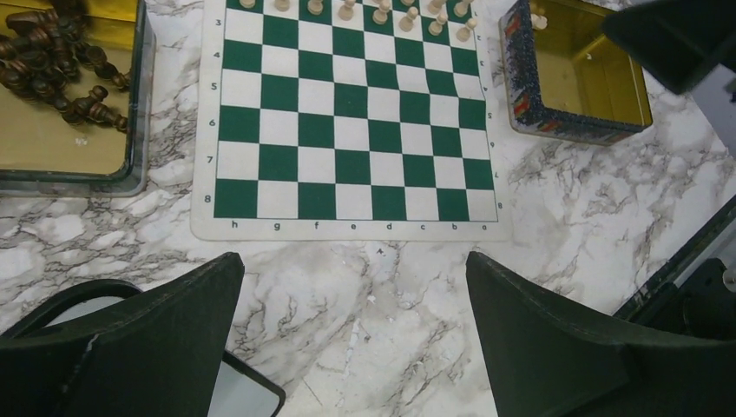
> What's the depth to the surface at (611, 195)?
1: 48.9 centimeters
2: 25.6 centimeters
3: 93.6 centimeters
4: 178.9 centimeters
1: 48.9 centimeters
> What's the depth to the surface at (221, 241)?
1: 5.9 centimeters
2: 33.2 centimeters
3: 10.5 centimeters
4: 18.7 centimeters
2: 33.2 centimeters
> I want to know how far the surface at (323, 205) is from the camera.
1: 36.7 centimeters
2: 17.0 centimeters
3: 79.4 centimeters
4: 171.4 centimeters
1: 36.7 centimeters
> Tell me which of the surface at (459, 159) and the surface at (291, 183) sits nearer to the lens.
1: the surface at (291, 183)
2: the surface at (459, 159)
1: the surface at (291, 183)
